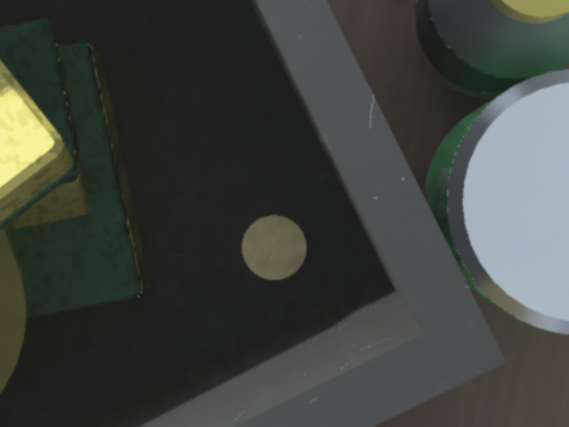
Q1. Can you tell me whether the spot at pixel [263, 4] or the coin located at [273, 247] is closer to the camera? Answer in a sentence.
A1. Of the spot at pixel [263, 4] and the coin located at [273, 247], the lower depth value goes to the spot at pixel [263, 4].

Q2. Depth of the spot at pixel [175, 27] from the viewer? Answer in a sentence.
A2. Relative to the camera, the spot at pixel [175, 27] sits at a depth of 48.7 cm.

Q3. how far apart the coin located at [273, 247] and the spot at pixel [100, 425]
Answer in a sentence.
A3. The spot at pixel [100, 425] lies at a distance from the coin located at [273, 247] of about 9.3 cm.

